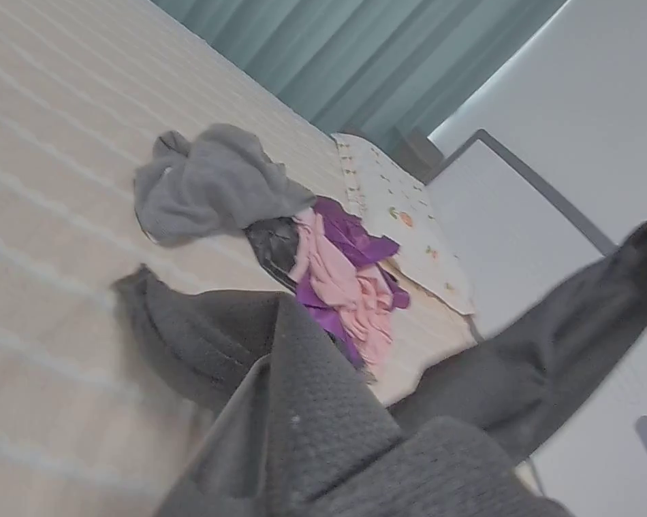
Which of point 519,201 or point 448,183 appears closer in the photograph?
point 519,201

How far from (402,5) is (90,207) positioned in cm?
151.0

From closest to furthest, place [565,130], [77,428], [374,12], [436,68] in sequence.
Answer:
[77,428], [565,130], [374,12], [436,68]

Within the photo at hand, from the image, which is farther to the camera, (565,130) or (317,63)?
(317,63)

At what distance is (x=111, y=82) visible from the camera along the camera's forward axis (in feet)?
1.615

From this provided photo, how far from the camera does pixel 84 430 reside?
0.230 meters

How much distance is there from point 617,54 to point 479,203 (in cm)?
78.0

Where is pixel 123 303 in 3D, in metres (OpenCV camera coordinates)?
(-0.194, 0.051, 0.320)

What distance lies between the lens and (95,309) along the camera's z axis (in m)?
0.292

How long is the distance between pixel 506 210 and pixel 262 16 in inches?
48.76

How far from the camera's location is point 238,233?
20.73 inches

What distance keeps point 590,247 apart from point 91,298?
104.4 cm

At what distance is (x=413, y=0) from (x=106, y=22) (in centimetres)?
125.7

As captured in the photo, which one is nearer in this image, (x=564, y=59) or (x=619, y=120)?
(x=619, y=120)

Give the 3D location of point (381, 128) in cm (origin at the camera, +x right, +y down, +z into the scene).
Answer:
(29.6, -63.4, 165.9)

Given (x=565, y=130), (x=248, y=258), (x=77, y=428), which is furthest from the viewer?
(x=565, y=130)

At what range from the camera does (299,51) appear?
1368 millimetres

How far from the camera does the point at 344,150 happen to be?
3.964 ft

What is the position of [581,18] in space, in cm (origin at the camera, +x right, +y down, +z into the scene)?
(116.9, -97.7, 111.1)

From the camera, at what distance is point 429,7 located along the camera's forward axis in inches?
50.04

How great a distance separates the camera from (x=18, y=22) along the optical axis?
14.70 inches

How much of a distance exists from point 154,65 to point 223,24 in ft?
2.761

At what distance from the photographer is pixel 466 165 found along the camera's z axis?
4.303 ft
